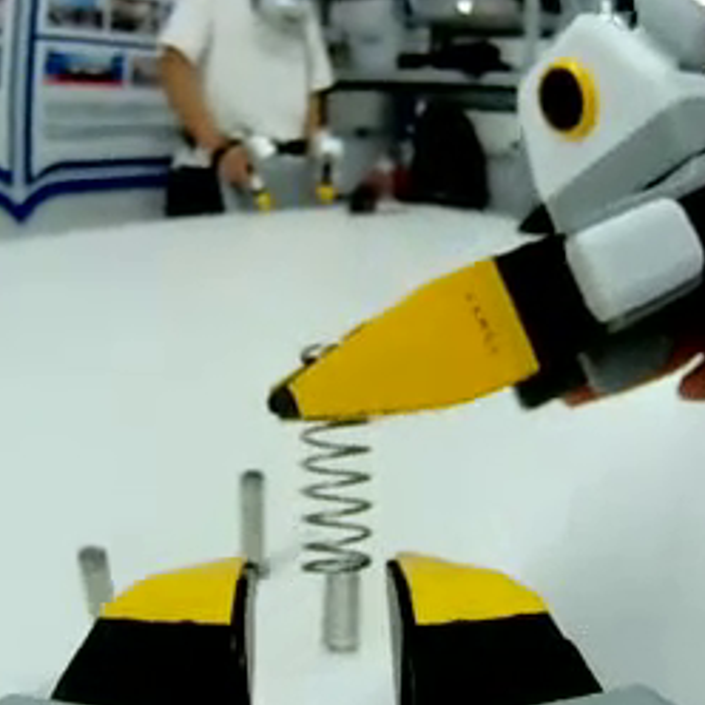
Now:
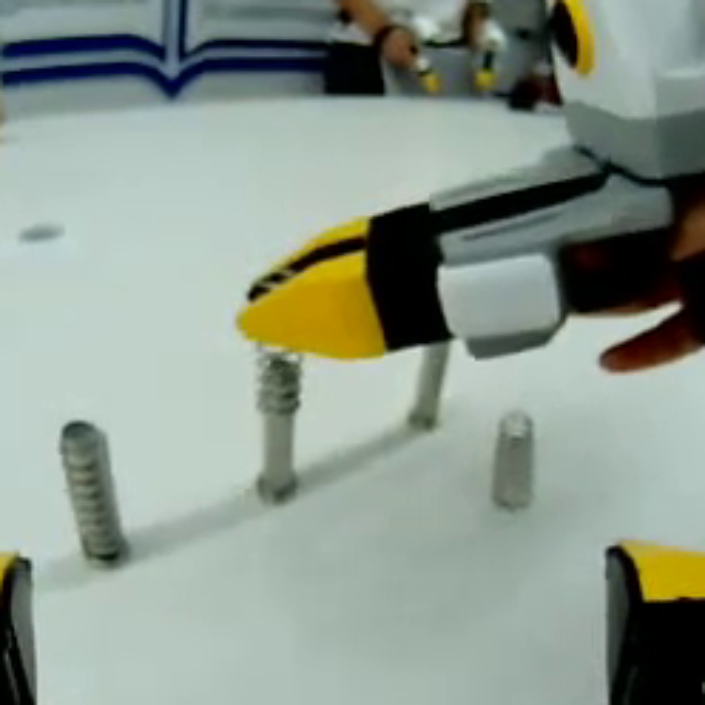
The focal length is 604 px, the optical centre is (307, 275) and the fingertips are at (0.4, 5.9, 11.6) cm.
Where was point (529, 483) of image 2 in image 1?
[356, 625]
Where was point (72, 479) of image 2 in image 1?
out of view
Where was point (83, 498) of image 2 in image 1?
out of view
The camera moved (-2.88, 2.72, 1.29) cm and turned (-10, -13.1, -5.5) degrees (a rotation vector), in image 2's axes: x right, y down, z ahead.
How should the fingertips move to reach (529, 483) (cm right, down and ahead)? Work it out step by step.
Match in image 1: (356, 625)
Lens distortion: too large to triangulate
Depth by eye ≈ 22.8 cm
Right of the camera ≈ 9.2 cm
Down from the camera ≈ 8.6 cm
Offset = (right, down, depth) - fingertips = (9.2, 8.6, 22.8) - (0.4, 5.9, 11.6) = (8.8, 2.7, 11.2) cm
Between the fingers? no
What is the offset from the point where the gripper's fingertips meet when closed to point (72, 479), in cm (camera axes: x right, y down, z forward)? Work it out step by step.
Match in image 1: out of view, so can't triangulate
Depth by eye ≈ 16.9 cm
Right of the camera ≈ -7.3 cm
Down from the camera ≈ 6.3 cm
Offset = (right, down, depth) - fingertips = (-7.3, 6.3, 16.9) - (0.4, 5.9, 11.6) = (-7.7, 0.4, 5.3) cm
Between the fingers? no
